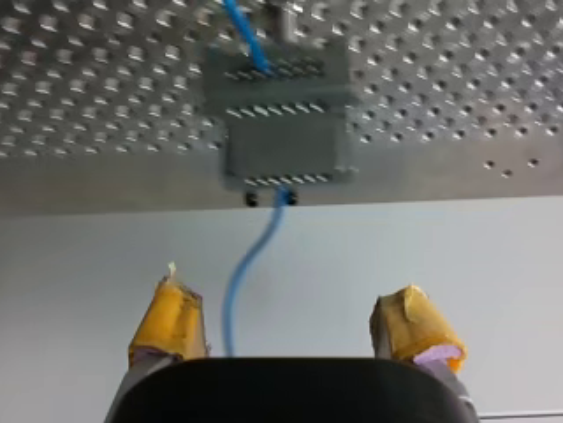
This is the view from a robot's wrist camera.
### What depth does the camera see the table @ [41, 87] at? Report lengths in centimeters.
32

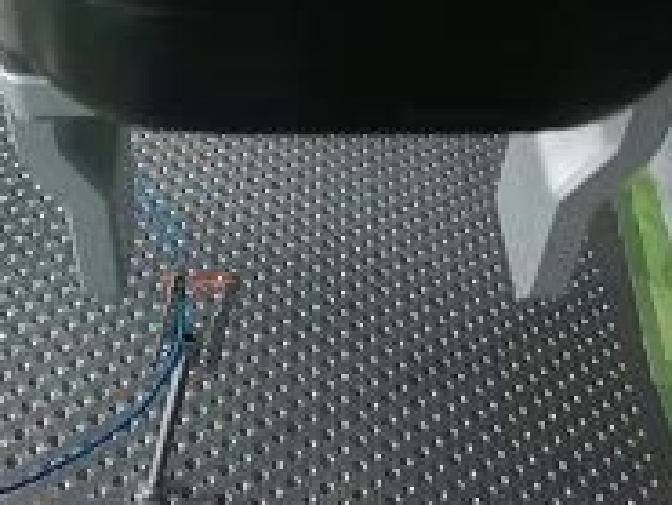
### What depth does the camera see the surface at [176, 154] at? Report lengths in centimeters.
85

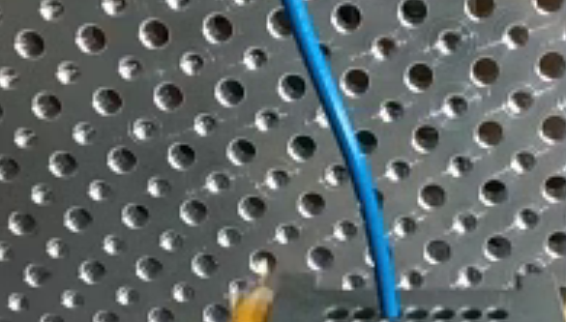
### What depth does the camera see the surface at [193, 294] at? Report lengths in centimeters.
31

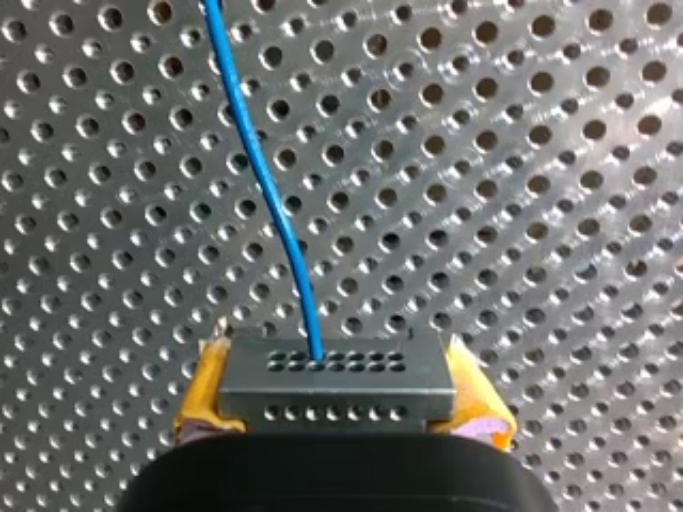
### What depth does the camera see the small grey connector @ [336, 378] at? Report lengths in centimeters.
11

